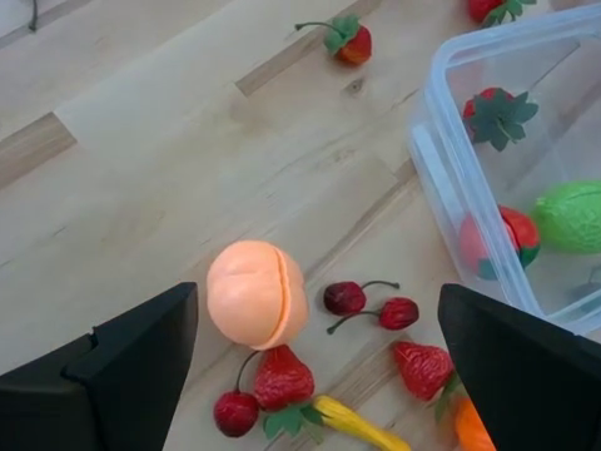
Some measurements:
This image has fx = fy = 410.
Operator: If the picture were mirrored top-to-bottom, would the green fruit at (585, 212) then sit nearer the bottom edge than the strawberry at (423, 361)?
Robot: yes
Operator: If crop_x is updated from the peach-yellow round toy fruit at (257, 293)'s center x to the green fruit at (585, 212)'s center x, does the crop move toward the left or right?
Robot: right
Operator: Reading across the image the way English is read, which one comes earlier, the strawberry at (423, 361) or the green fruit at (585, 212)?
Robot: the strawberry
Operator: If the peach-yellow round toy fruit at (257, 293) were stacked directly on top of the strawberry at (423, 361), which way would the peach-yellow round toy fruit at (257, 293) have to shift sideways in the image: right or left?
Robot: right
